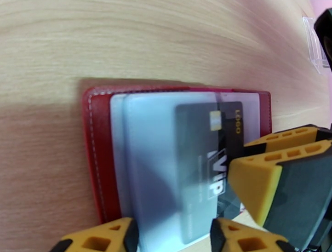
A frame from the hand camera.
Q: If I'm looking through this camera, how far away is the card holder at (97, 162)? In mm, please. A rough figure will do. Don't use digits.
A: eighty millimetres
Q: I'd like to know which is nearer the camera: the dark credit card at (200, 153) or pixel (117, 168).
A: pixel (117, 168)
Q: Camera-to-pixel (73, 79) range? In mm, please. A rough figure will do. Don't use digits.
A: seventy-seven millimetres
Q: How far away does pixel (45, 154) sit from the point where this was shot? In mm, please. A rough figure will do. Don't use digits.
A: seventy-two millimetres
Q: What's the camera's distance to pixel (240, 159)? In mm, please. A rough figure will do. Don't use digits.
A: one hundred five millimetres
